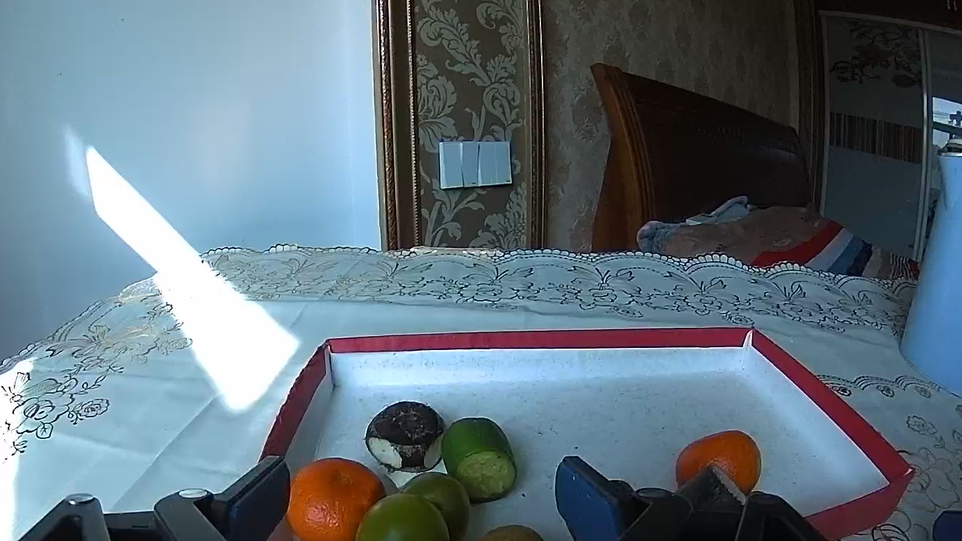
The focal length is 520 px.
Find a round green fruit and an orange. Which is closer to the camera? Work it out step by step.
Round green fruit: at (403, 534), depth ≈ 17.1 cm
Orange: at (334, 493), depth ≈ 19.8 cm
Comparison: 17.1 < 19.8
Closer to the camera: round green fruit
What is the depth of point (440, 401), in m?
0.32
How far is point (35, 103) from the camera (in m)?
0.58
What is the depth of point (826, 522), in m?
0.17
